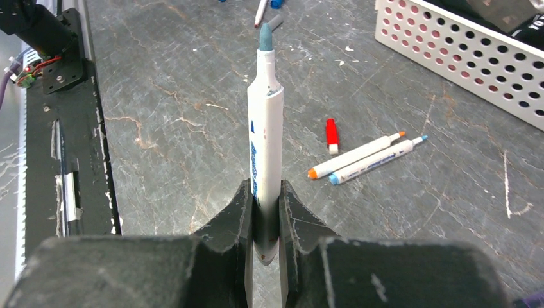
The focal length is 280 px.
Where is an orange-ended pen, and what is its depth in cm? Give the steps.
Pixel: (356, 155)
Edge pixels: (308, 176), (391, 139)
Size in pixels = sqrt((391 - 308)^2 + (176 - 139)^2) = 91 px
Physical size: about 9.7 cm
Distance from the camera = focal length * physical size / size in pixels = 280 * 9.7 / 91 = 29.8 cm
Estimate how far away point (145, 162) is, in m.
0.35
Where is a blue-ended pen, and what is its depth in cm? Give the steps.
Pixel: (376, 160)
Edge pixels: (330, 181), (426, 137)
Size in pixels = sqrt((426 - 330)^2 + (181 - 137)^2) = 106 px
Physical size: about 11.3 cm
Distance from the camera = focal length * physical size / size in pixels = 280 * 11.3 / 106 = 29.8 cm
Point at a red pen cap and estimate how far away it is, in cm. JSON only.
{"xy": [332, 135], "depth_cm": 30.3}
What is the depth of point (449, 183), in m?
0.27
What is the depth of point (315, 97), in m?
0.34
